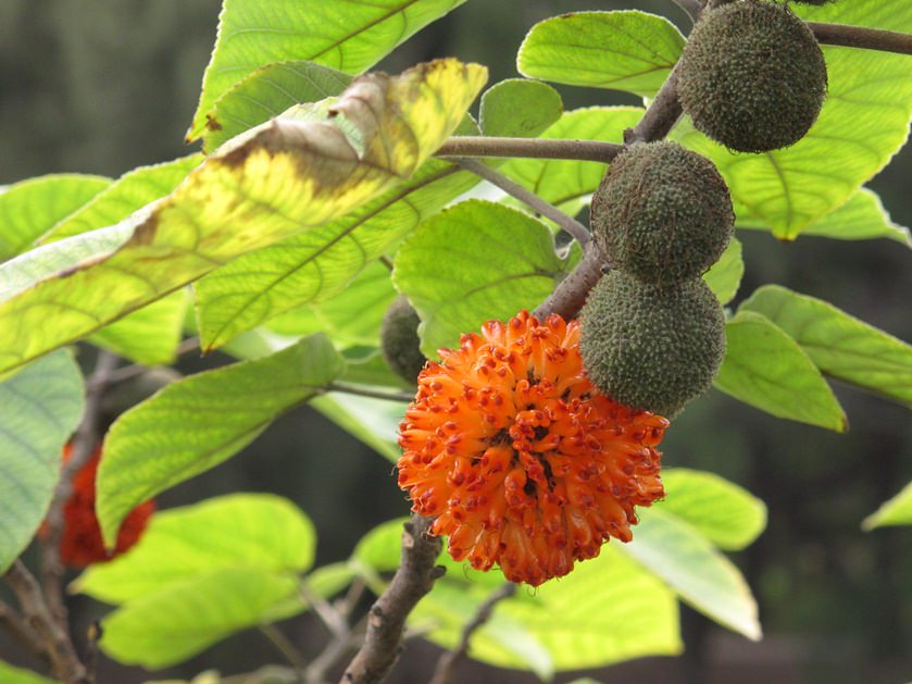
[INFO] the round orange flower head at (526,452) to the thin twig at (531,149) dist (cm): 3.7
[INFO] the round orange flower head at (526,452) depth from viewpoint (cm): 21.2
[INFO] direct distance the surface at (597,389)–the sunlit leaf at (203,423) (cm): 7.9
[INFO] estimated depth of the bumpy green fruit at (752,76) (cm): 20.1
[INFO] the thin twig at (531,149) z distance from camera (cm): 21.2
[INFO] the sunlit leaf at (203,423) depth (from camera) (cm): 26.8
